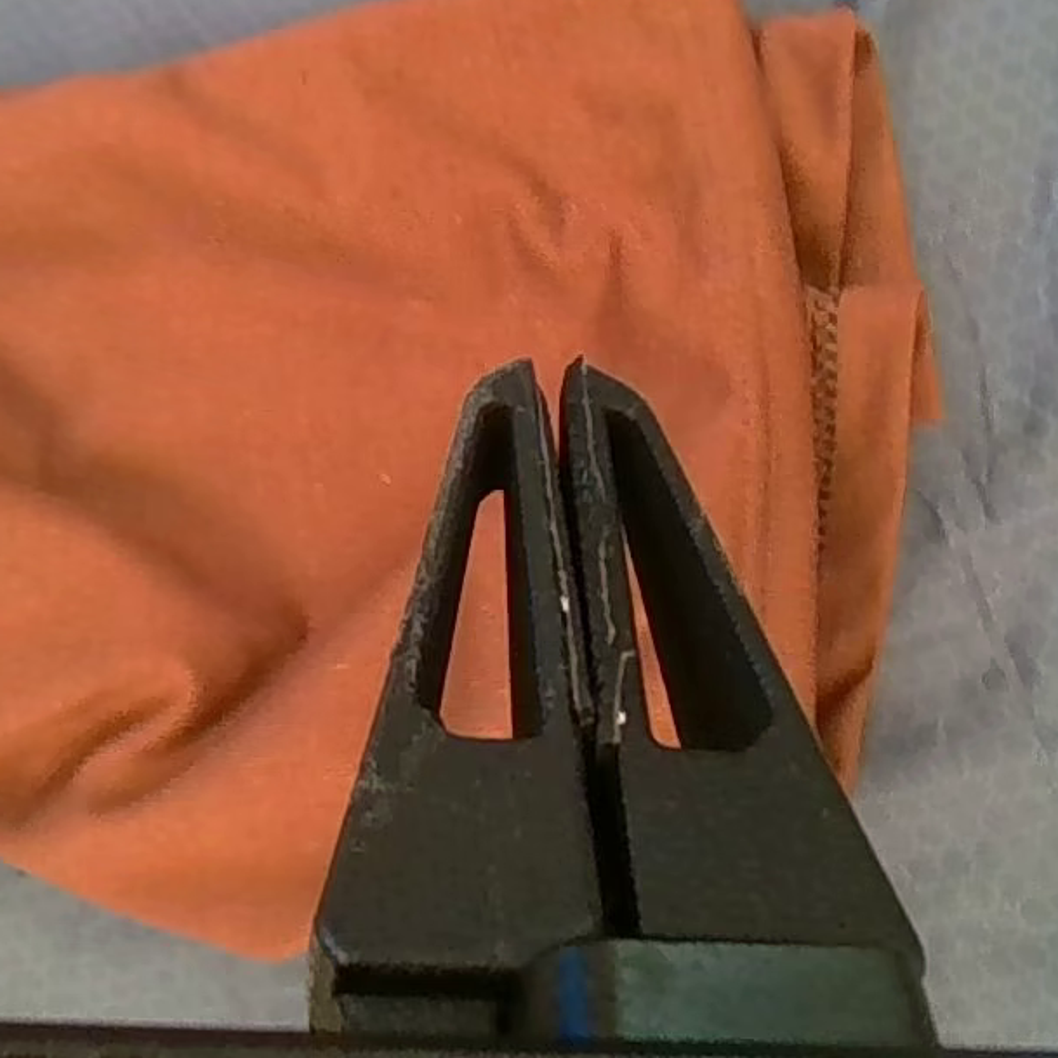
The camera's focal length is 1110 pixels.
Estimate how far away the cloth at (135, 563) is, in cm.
29.2
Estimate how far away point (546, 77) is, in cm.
28.5
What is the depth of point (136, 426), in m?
0.301
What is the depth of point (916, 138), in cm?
28.4
